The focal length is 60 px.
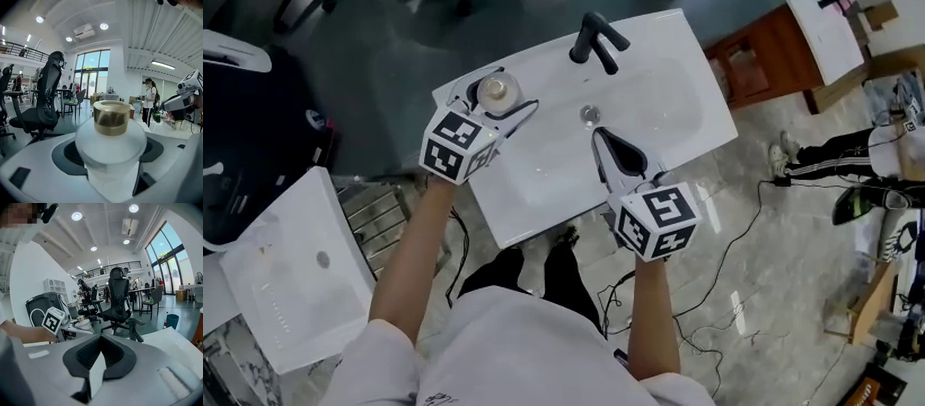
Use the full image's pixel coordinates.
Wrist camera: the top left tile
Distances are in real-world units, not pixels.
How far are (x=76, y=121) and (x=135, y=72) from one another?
404.7 cm

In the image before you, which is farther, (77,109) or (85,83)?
(85,83)

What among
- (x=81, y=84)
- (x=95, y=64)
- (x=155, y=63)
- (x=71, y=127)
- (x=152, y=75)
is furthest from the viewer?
(x=81, y=84)

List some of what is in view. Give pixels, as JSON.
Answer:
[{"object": "bottle", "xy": [110, 138]}]

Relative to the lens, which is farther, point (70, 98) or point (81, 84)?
point (81, 84)

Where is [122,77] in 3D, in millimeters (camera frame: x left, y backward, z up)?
(-1345, -3551, 1604)

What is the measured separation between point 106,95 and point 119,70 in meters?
1.909

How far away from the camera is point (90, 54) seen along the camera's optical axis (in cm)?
439.2

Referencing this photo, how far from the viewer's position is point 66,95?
4.913m

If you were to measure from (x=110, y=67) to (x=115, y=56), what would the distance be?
3.206 ft

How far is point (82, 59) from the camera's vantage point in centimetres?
462.5

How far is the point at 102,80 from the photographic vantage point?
14.215 feet

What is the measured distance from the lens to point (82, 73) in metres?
4.783

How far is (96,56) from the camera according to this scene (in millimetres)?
4245

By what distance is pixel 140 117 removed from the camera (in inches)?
98.92

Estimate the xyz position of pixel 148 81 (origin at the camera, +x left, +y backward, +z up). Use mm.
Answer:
(-1215, -1244, 554)

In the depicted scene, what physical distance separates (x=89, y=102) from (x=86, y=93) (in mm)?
1405

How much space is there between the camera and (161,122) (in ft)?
6.135
